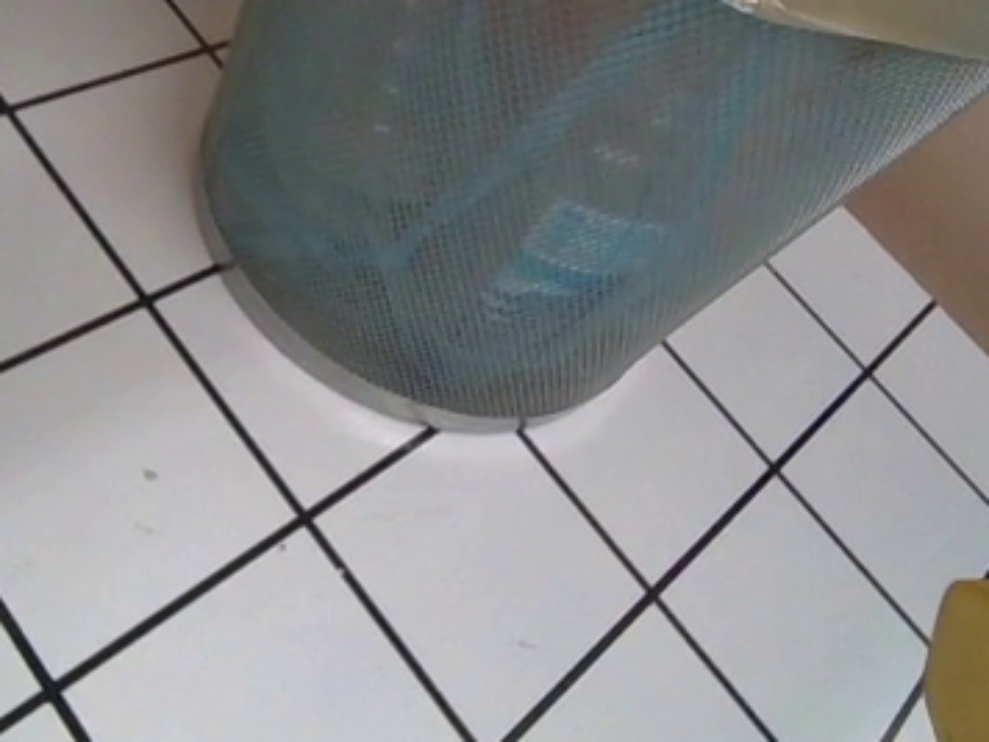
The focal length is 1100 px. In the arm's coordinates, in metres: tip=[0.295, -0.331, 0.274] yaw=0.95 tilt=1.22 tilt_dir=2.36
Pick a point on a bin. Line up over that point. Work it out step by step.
Bin: at (534, 198)
Going straight down, the gripper lands: below the image
Gap right in the image: about 0.084 m
Gap up in the image: about 0.180 m
Image right, in the arm's axes = (cos(yaw), sin(yaw)) = (cos(0.95), sin(0.95)) = (0.582, 0.813)
Image up, in the arm's axes = (-sin(yaw), cos(yaw)) = (-0.813, 0.582)
Move = gap right * image right + gap up * image up = 0.084 * (0.582, 0.813) + 0.180 * (-0.813, 0.582) = (-0.097, 0.173) m
New position = tip + move = (0.295, -0.331) + (-0.097, 0.173) = (0.198, -0.158) m
Distance to move = sqrt((-0.097)^2 + 0.173^2) = 0.198 m
Lined up already (within 0.02 m)? 0.198 >= 0.02, so no
